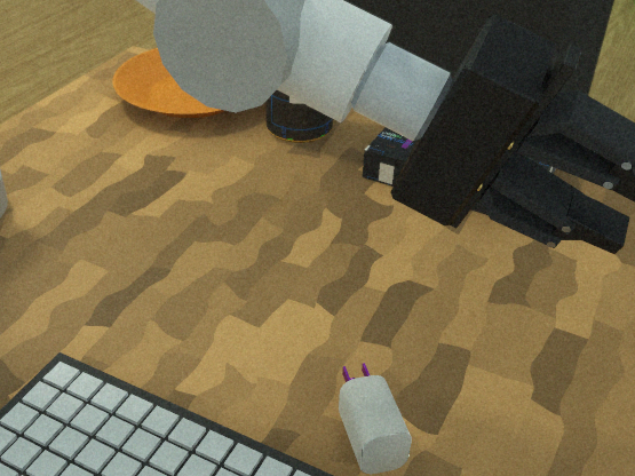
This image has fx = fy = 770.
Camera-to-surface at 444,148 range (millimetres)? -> 396 mm
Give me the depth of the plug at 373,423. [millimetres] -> 438 mm
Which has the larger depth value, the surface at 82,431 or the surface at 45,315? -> the surface at 45,315
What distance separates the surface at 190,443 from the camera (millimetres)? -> 442 mm
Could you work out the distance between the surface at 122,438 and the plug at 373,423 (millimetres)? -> 145 mm
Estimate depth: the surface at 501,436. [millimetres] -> 478 mm
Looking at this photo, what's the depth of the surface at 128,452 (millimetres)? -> 436 mm
